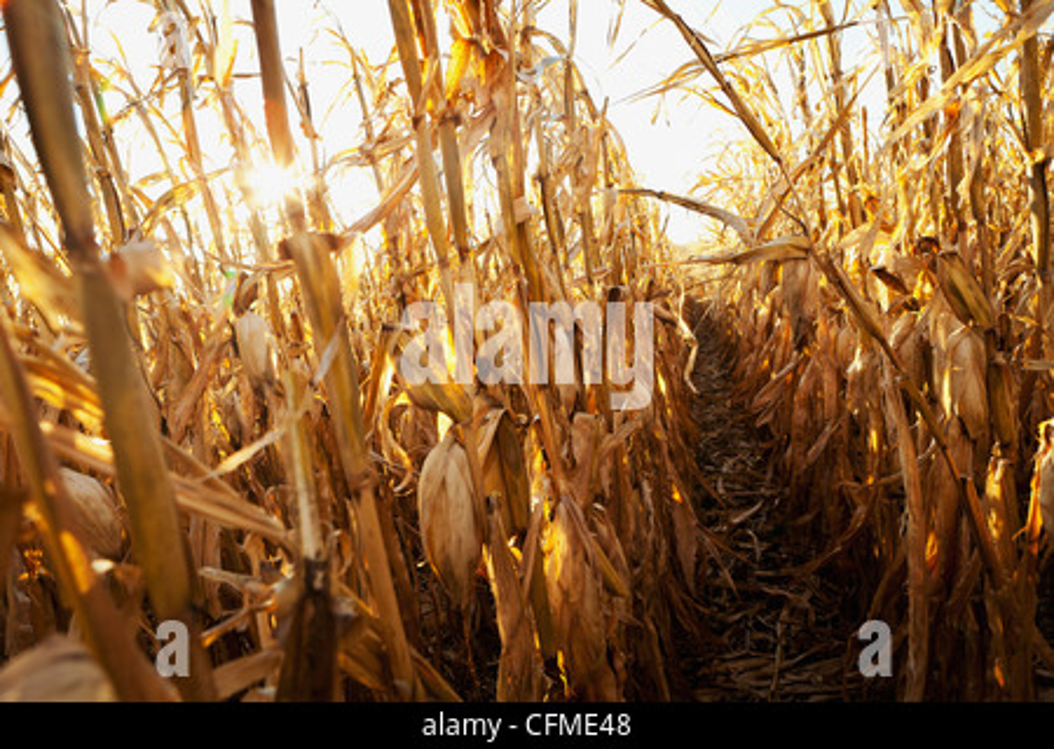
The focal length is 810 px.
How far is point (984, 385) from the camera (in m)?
1.07
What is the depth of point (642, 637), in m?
1.37
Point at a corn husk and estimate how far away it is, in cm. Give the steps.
Pixel: (575, 598)
Endpoints: (563, 502), (586, 689)
Apparent size = √((586 − 563)² + (689 − 502)²) = 188 px
Physical size ≈ 24.0 cm
Distance = focal length × physical size ÷ apparent size = 810 × 24.0 ÷ 188 = 103.4 cm
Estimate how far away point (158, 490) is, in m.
0.59
